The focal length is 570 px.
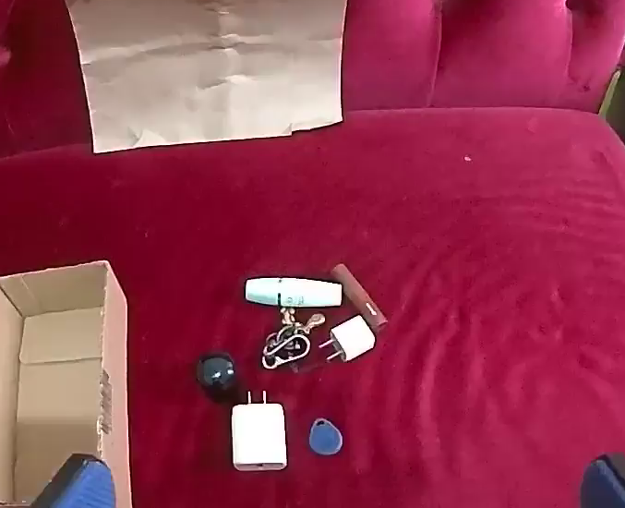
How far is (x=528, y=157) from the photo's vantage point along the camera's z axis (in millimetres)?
649

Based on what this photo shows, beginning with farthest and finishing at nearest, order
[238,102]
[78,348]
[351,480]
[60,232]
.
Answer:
[238,102] > [60,232] > [78,348] > [351,480]

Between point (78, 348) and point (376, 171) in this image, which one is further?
point (376, 171)

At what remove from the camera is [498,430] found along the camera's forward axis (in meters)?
0.465

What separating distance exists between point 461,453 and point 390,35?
47.3 centimetres

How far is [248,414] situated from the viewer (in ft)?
1.490

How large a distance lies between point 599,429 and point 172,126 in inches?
22.64

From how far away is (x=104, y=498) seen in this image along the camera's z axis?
0.346ft

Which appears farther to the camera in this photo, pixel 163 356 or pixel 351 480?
pixel 163 356

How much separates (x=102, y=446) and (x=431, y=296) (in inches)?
13.01

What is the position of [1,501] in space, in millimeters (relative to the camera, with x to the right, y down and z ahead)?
(-264, 200, 391)

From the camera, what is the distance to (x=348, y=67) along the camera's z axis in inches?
26.22

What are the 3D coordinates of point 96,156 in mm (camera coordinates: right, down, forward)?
(-266, -122, 660)

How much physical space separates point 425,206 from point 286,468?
31.1 cm

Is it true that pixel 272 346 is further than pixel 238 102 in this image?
No

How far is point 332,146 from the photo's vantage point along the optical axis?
2.157 feet

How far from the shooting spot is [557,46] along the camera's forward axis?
0.665 meters

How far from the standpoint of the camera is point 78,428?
459mm

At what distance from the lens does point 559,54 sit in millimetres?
673

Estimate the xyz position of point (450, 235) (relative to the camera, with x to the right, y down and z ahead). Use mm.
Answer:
(144, -20, 581)

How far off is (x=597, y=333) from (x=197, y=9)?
0.541 m

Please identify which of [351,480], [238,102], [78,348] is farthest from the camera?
[238,102]

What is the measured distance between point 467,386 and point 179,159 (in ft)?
1.338
